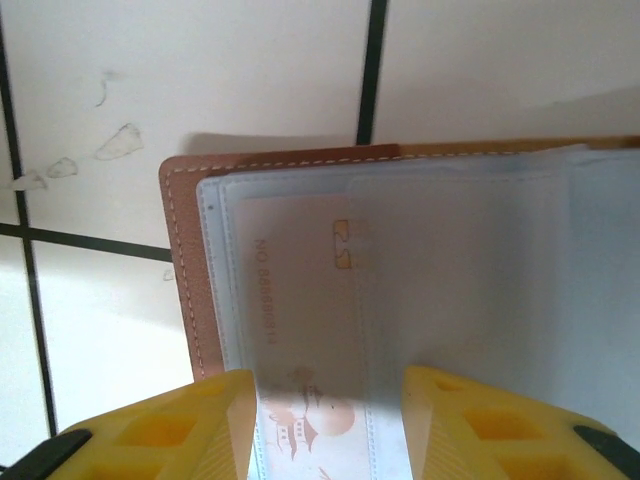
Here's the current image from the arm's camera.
pixel (89, 72) distance to camera - 10 centimetres
pixel (571, 414) distance to camera - 7 centimetres
pixel (427, 438) distance to camera - 7 centimetres
pixel (638, 337) distance to camera - 9 centimetres
pixel (154, 229) distance to camera - 11 centimetres
